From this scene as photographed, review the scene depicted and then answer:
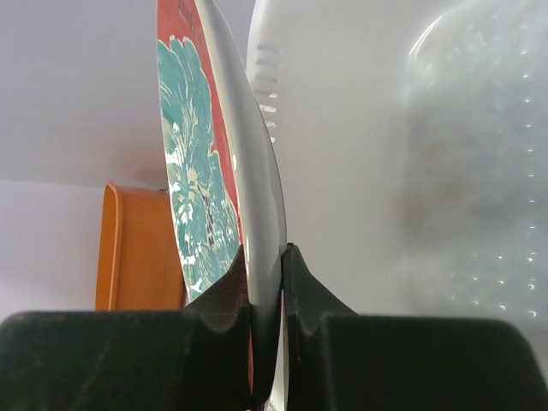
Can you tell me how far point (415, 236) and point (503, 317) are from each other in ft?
0.286

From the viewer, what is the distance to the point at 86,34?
1.246 ft

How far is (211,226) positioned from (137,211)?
1.772ft

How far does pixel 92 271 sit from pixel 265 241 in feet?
3.223

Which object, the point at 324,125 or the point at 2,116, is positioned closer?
the point at 324,125

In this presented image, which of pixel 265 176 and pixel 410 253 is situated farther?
pixel 410 253

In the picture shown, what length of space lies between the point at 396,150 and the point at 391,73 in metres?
0.071

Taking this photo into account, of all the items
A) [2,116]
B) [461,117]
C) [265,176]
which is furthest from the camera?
[2,116]

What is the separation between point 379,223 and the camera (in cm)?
30.6

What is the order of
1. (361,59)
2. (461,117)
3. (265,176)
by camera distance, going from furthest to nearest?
(361,59) > (461,117) > (265,176)

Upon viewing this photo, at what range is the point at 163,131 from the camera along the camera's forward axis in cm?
25.7

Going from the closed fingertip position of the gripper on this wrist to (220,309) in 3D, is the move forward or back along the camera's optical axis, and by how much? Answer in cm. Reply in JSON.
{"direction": "back", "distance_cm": 7.0}

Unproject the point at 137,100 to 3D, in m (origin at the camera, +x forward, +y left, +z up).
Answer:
(0.527, 0.216, 0.171)

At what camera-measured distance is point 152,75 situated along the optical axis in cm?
46.9

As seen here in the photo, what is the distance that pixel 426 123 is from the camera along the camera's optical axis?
0.293 m

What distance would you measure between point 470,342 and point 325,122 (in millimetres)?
265

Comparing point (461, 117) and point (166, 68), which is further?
point (461, 117)

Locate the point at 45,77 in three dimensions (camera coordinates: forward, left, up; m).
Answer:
(0.446, 0.307, 0.177)

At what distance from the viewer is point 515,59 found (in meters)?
0.236

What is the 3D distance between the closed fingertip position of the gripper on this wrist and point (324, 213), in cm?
13.7

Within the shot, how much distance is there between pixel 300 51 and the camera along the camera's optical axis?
26.9cm

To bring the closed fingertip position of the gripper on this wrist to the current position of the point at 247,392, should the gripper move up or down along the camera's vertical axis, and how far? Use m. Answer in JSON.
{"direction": "down", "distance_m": 0.018}

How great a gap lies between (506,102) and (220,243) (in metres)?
0.225

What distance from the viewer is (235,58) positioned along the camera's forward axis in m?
0.093

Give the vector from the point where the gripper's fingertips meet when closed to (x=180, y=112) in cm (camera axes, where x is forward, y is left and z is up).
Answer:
(7.4, 6.1, 8.4)

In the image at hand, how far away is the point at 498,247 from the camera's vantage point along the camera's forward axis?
0.238 metres

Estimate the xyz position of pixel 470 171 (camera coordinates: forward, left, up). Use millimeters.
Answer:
(258, -152, 29)
